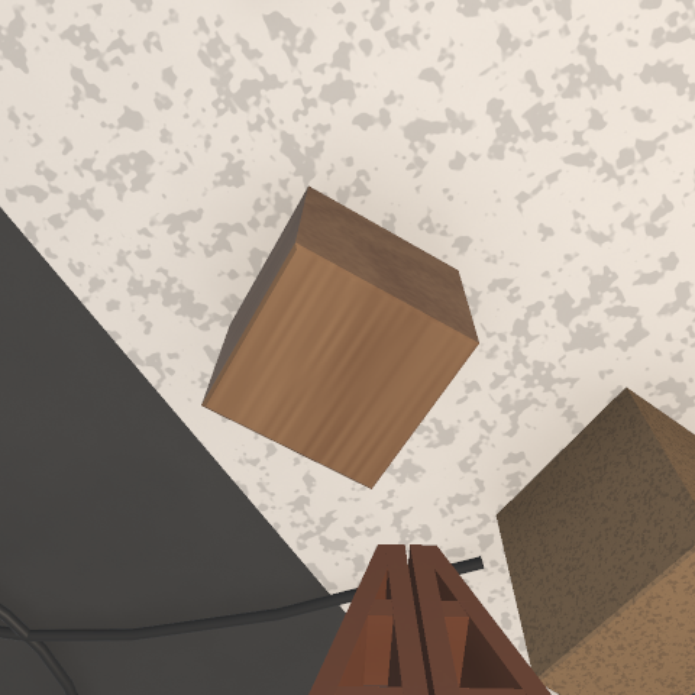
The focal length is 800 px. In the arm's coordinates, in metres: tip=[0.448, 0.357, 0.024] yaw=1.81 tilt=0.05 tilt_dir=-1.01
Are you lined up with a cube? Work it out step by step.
Cube: pixel (342, 342)
Going straight down, the gripper lands at: (392, 377)
Offset right in the image: about -0.013 m
Offset up in the image: about 0.009 m
Image right, in the arm's axes = (cos(yaw), sin(yaw)) = (cos(1.81), sin(1.81)) = (-0.237, 0.972)
Image up, in the arm's axes = (-sin(yaw), cos(yaw)) = (-0.972, -0.237)
Move = offset right * image right + offset up * image up = -0.013 * (-0.237, 0.972) + 0.009 * (-0.972, -0.237) = (-0.006, -0.015) m
Goal = tip + move = (0.448, 0.357) + (-0.006, -0.015) = (0.442, 0.342) m
Length of the move = sqrt((-0.006)^2 + (-0.015)^2) = 0.016 m
Lined up (within 0.02 m)? 0.016 < 0.02, so yes
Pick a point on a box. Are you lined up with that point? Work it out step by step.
Box: pixel (642, 561)
Going straight down, the gripper lands at: (392, 377)
Offset right in the image: about 0.066 m
Offset up in the image: about -0.044 m
Image right, in the arm's axes = (cos(yaw), sin(yaw)) = (cos(1.81), sin(1.81)) = (-0.237, 0.972)
Image up, in the arm's axes = (-sin(yaw), cos(yaw)) = (-0.972, -0.237)
Move = offset right * image right + offset up * image up = 0.066 * (-0.237, 0.972) + (-0.044) * (-0.972, -0.237) = (0.027, 0.075) m
Goal = tip + move = (0.448, 0.357) + (0.027, 0.075) = (0.475, 0.432) m
Length of the move = sqrt(0.027^2 + 0.075^2) = 0.080 m
Lined up (within 0.02 m)? 0.080 >= 0.02, so no
